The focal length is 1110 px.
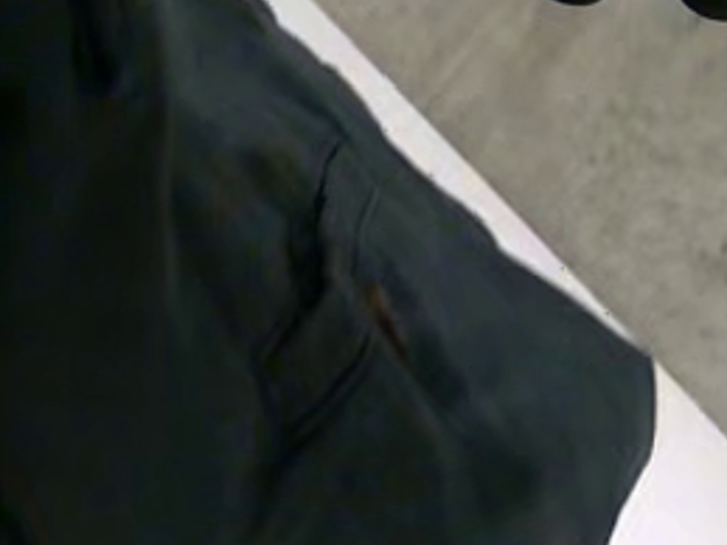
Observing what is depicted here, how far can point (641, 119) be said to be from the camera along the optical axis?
26.16 inches

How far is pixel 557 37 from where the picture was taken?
686 mm

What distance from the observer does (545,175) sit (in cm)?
69.4

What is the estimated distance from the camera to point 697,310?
0.655 metres

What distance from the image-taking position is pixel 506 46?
0.701 meters

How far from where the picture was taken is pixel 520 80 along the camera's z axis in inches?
27.49

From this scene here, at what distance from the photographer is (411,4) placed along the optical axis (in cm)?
73.0

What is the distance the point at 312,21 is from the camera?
0.731m

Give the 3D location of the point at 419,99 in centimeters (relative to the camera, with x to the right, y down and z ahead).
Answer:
(3.7, -11.0, 73.1)

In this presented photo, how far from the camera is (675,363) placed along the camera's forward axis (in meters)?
0.662
